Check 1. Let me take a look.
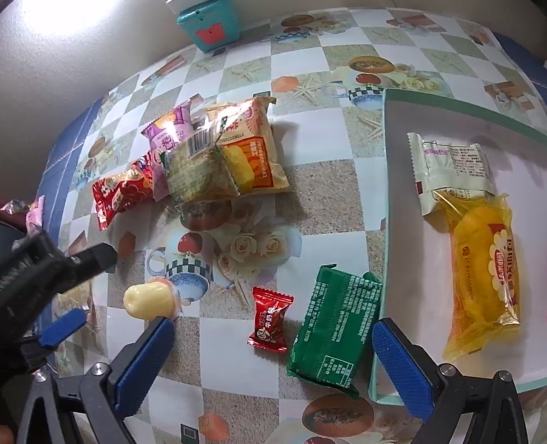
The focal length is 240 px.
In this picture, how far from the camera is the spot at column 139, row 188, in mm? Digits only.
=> 203
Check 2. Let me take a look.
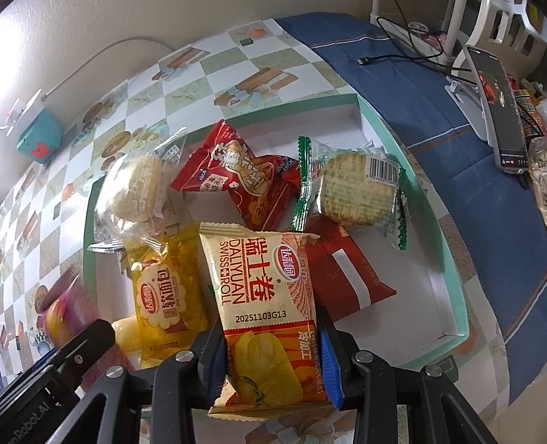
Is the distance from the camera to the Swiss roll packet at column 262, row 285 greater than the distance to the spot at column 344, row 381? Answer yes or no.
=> Yes
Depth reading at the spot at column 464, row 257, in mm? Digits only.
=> 156
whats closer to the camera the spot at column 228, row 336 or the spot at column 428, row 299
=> spot at column 228, row 336
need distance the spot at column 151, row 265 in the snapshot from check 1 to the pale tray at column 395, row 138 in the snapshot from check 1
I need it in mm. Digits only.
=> 242
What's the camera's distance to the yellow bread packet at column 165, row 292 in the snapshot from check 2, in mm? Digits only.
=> 131
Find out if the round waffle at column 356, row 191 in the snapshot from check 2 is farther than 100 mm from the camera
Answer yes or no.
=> Yes
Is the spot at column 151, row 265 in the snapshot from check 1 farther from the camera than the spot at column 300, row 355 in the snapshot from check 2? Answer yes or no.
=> Yes
